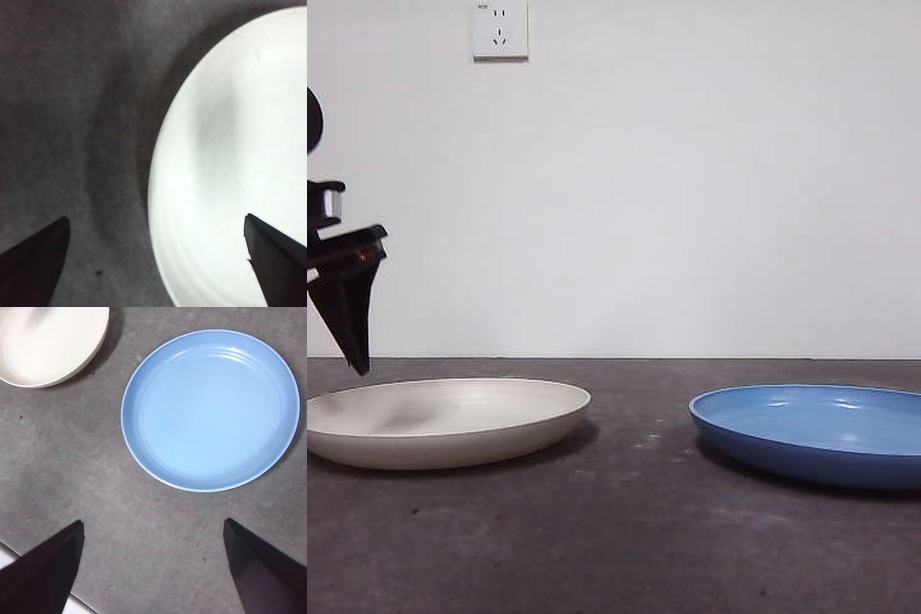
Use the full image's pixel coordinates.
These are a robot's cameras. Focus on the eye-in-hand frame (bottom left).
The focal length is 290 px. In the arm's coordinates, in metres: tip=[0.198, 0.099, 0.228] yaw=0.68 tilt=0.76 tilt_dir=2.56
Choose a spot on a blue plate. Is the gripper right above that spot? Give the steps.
Blue plate: at (211, 409)
Going straight down, the gripper lands at: (205, 551)
Error right in the picture ≈ 0.017 m
Error up in the picture ≈ 0.162 m
Picture right, in the arm's axes = (cos(yaw), sin(yaw)) = (cos(0.68), sin(0.68)) = (0.778, 0.629)
Picture up, in the arm's axes = (-sin(yaw), cos(yaw)) = (-0.629, 0.778)
Move = error right * picture right + error up * picture up = 0.017 * (0.778, 0.629) + 0.162 * (-0.629, 0.778) = (-0.089, 0.137) m
New position = tip + move = (0.198, 0.099) + (-0.089, 0.137) = (0.109, 0.236) m
Length of the move = sqrt((-0.089)^2 + 0.137^2) = 0.163 m
Lined up (within 0.02 m)? 0.163 >= 0.02, so no
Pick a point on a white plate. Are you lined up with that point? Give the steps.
White plate: at (46, 343)
Going straight down, the gripper lands at: (205, 551)
Error right in the picture ≈ -0.218 m
Error up in the picture ≈ 0.296 m
Picture right, in the arm's axes = (cos(yaw), sin(yaw)) = (cos(0.68), sin(0.68)) = (0.778, 0.629)
Picture up, in the arm's axes = (-sin(yaw), cos(yaw)) = (-0.629, 0.778)
Move = error right * picture right + error up * picture up = -0.218 * (0.778, 0.629) + 0.296 * (-0.629, 0.778) = (-0.356, 0.093) m
New position = tip + move = (0.198, 0.099) + (-0.356, 0.093) = (-0.158, 0.192) m
Length of the move = sqrt((-0.356)^2 + 0.093^2) = 0.368 m
Lined up (within 0.02 m)? 0.368 >= 0.02, so no
